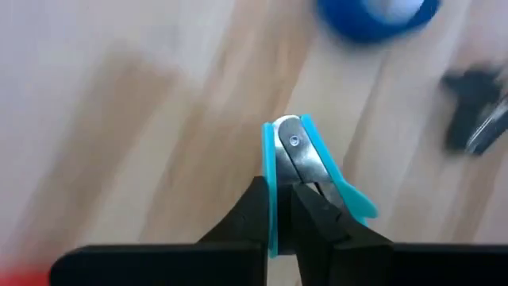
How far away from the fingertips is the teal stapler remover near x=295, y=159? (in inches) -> Around 0.6 in
